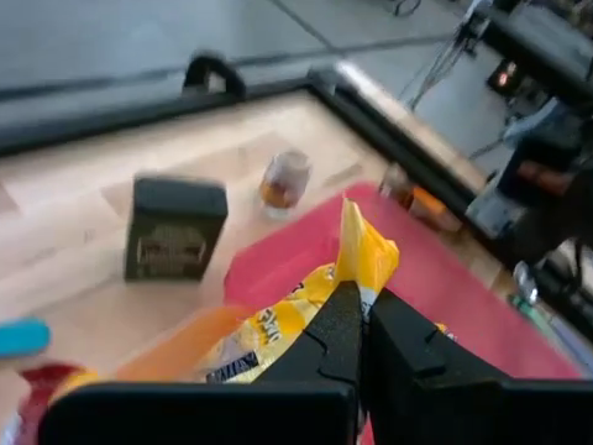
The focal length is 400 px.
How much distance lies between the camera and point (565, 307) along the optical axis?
461mm

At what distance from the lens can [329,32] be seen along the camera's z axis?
325.9 centimetres

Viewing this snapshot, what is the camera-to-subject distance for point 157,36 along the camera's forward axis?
2254mm

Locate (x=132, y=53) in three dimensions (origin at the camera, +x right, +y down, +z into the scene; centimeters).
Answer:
(-82.4, -85.1, 206.2)

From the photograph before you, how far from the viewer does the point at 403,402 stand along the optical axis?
63 millimetres

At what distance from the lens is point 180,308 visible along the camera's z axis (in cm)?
29.6

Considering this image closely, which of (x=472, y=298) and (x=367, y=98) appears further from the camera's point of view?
(x=367, y=98)

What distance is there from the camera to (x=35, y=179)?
0.321 meters

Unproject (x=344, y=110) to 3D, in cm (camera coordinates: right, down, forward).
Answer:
(6.7, -15.7, 56.1)

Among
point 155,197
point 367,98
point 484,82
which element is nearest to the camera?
point 155,197

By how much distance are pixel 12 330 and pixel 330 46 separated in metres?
3.212

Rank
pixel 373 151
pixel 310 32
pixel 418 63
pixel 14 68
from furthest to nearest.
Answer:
pixel 418 63 > pixel 310 32 > pixel 14 68 > pixel 373 151

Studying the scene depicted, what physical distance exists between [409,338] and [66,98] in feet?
6.430

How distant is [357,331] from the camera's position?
75 millimetres

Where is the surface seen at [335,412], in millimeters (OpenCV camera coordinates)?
(4, 17, 36)

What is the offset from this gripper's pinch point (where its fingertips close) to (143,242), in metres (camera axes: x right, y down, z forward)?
(-0.115, -0.007, 0.157)

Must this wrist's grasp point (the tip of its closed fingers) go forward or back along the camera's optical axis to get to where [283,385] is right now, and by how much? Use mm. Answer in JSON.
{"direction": "back", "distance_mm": 72}

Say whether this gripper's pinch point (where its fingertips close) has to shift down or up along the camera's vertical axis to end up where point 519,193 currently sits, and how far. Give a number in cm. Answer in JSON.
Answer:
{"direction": "up", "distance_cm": 4.4}

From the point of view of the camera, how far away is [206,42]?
2.406 meters

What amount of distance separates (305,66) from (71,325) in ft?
8.866

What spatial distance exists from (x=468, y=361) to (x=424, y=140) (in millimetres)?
596

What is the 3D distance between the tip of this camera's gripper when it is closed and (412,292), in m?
0.302

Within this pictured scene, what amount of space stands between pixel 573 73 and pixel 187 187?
86.4 cm

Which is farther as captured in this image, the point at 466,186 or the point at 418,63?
the point at 418,63

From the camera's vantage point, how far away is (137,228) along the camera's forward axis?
254 mm

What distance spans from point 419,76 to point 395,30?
0.894m

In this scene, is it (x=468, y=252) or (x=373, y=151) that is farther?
(x=373, y=151)
